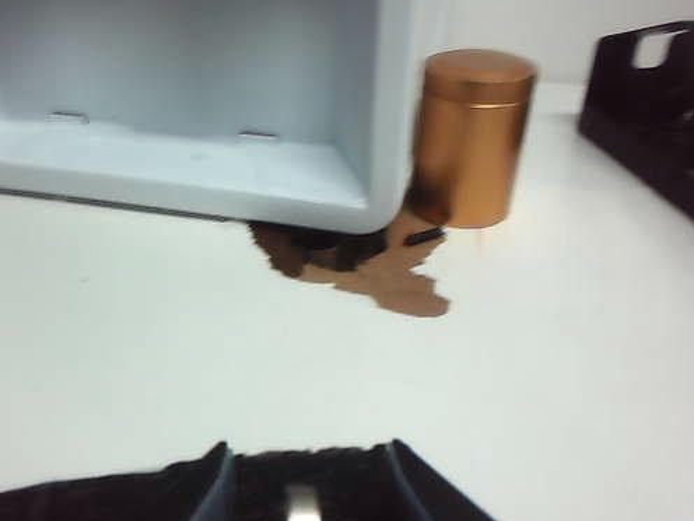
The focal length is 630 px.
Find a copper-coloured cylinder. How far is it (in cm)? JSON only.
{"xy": [476, 98], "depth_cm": 25.0}
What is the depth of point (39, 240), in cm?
27.3
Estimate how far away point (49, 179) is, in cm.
29.3
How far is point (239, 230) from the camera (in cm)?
27.8
